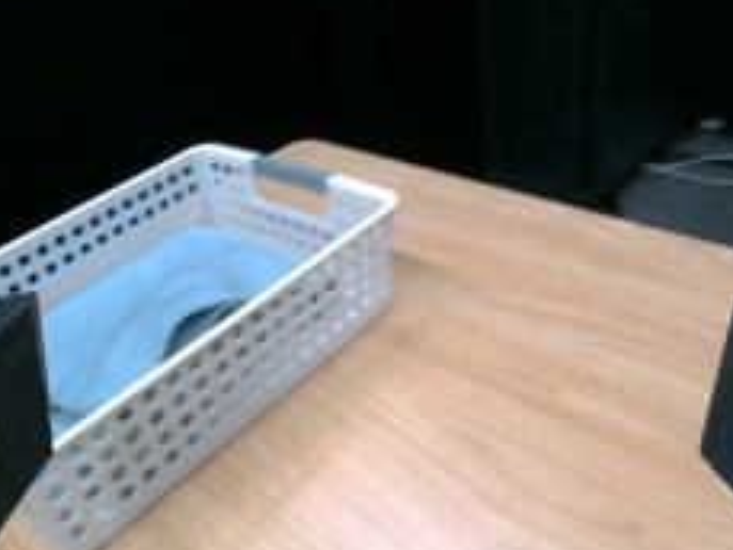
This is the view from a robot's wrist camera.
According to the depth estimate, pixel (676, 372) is 16 inches from the camera.
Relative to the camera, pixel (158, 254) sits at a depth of 20 inches.
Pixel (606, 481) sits 14 inches from the camera.
